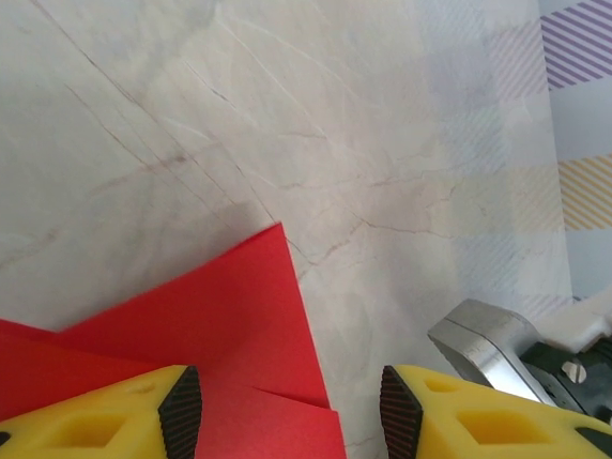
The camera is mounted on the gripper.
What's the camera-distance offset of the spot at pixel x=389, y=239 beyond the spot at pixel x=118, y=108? approximately 8.9 centimeters
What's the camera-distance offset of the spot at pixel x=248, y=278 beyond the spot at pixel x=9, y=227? approximately 3.9 centimeters
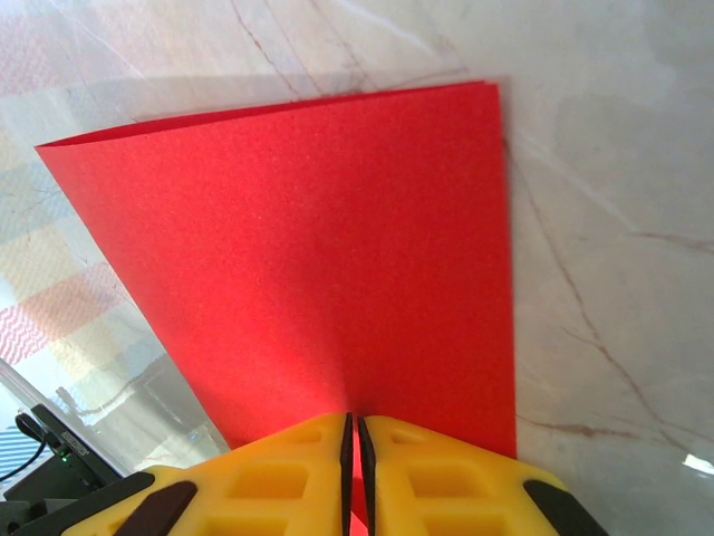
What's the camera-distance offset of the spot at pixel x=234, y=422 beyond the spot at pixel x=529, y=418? approximately 6.4 centimeters
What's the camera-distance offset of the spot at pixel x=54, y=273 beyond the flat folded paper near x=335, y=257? approximately 11.0 centimeters
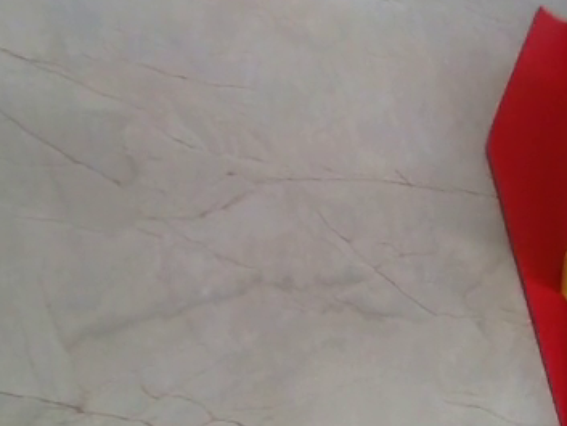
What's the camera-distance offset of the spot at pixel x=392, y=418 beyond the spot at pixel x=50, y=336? approximately 4.8 centimeters
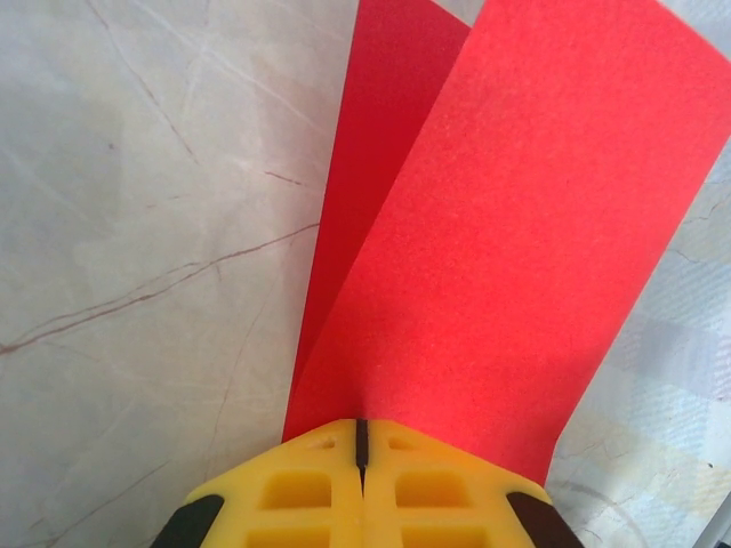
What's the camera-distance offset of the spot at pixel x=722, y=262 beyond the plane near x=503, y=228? approximately 12.2 centimeters
